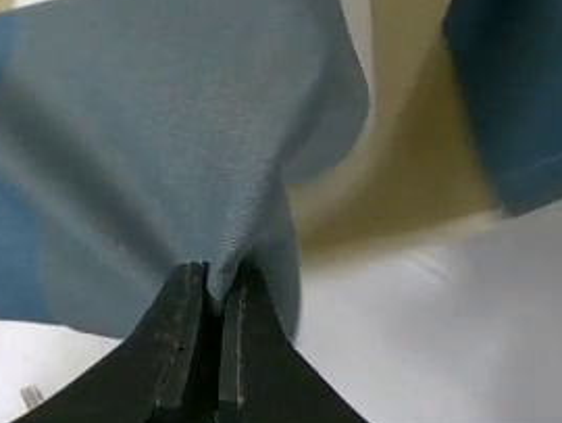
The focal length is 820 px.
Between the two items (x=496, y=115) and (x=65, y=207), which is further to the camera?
(x=496, y=115)

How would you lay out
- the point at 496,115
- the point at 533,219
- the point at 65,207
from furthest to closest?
the point at 533,219
the point at 496,115
the point at 65,207

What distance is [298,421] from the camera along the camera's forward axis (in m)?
0.081

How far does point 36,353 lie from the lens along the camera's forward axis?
28.73 inches

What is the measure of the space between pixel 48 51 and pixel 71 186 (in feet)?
0.136

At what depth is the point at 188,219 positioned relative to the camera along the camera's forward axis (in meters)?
0.154

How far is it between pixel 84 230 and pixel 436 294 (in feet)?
1.114

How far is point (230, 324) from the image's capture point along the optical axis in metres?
0.113

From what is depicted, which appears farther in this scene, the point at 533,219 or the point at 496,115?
the point at 533,219

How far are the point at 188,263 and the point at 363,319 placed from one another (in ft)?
1.244

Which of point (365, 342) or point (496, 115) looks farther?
point (365, 342)

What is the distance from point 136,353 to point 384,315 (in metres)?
0.419

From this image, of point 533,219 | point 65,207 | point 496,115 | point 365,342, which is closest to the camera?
point 65,207

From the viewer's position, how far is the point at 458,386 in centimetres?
46.5

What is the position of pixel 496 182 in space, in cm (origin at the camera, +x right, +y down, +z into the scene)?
(6.4, -0.9, 24.5)

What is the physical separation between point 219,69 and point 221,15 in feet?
0.053

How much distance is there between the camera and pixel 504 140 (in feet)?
0.801

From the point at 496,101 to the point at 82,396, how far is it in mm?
186

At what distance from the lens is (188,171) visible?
16.0cm

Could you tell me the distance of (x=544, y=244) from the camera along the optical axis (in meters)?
0.456

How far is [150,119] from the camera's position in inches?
6.88

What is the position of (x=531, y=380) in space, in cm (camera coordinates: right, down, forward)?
(13.3, 8.9, 44.1)

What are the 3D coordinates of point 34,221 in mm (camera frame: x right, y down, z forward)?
(-60, 2, 197)
